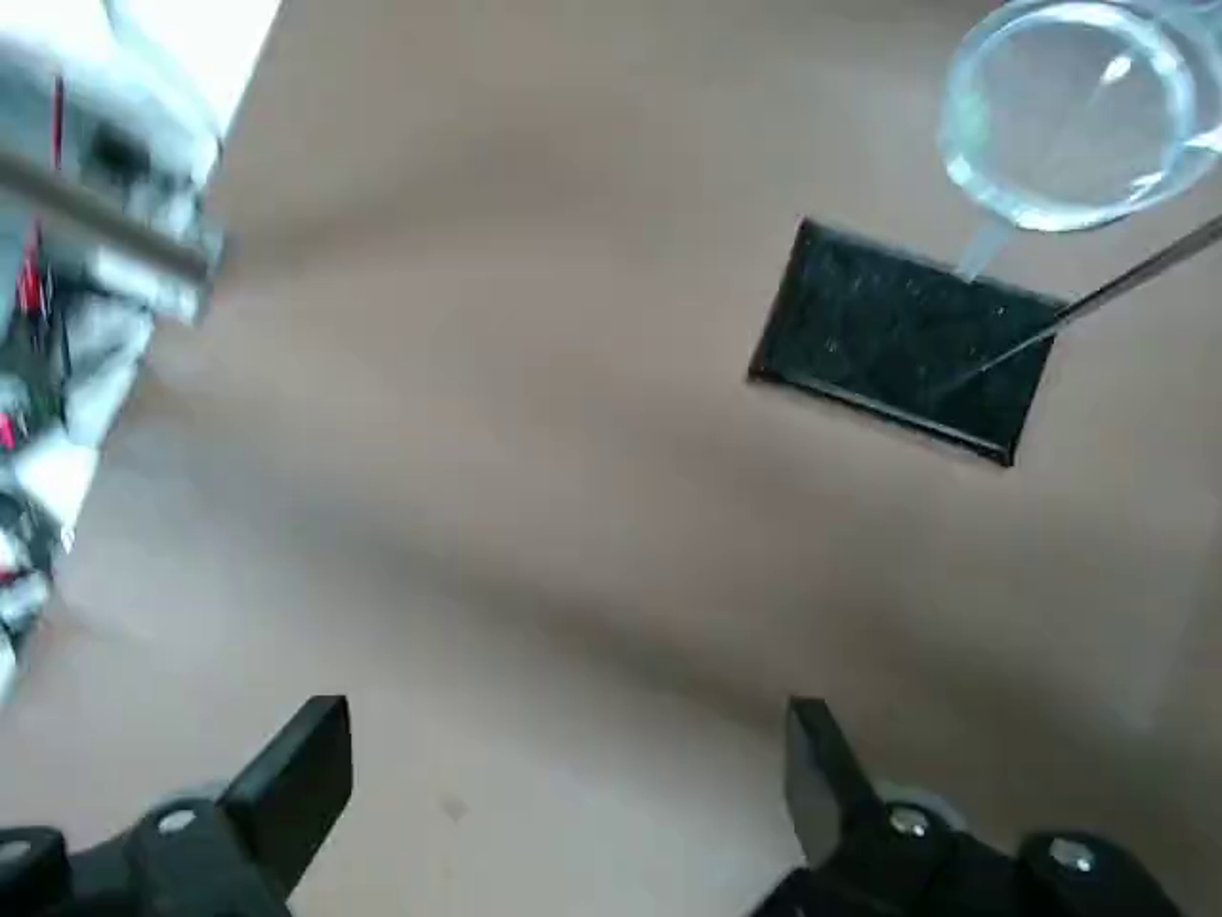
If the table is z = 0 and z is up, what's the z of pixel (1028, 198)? approximately 315 mm
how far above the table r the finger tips approximately 426 mm
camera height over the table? approximately 583 mm
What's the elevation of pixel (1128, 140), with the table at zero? approximately 311 mm
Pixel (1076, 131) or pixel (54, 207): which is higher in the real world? pixel (1076, 131)
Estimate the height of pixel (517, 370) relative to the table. approximately 0 mm
